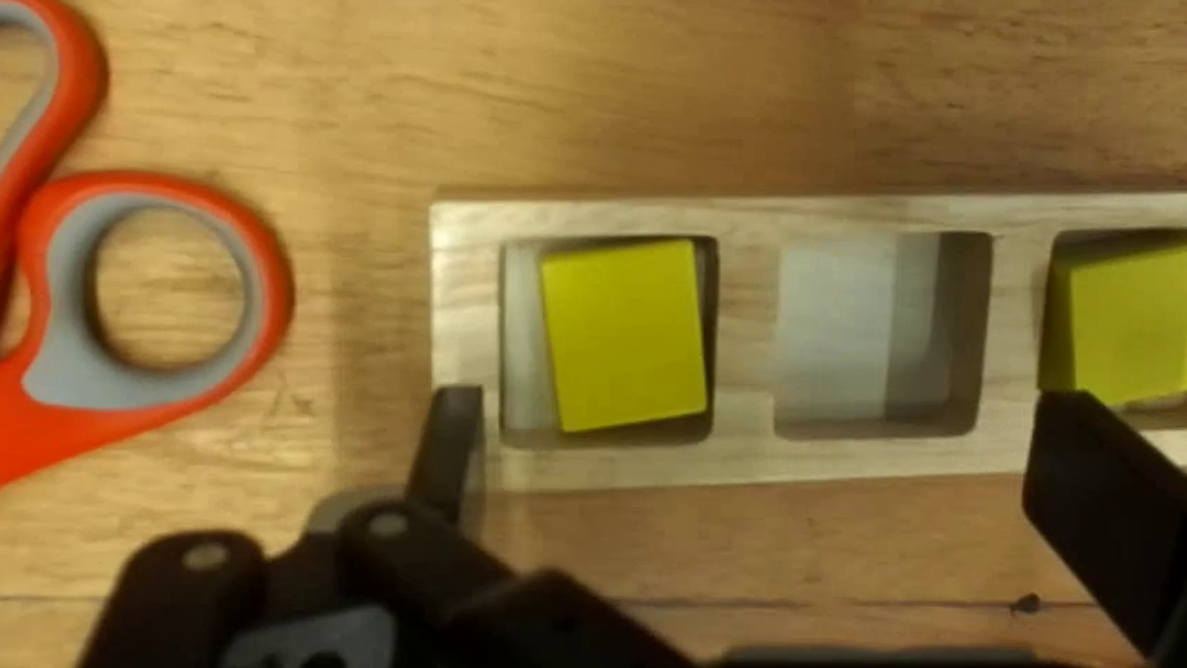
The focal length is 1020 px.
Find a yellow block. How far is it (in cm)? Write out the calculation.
Position in the image: (624, 288)
Opposite edges: (615, 247), (636, 422)
Span in the image = √((636 - 615)² + (422 - 247)²) = 176 px
Physical span ≈ 3.1 cm
Distance from the camera = focal length × physical span / span in the image = 1020 × 3.1 / 176 = 18.0 cm
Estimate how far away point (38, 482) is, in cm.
18.7
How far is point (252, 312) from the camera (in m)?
0.177
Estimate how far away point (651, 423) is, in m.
0.189
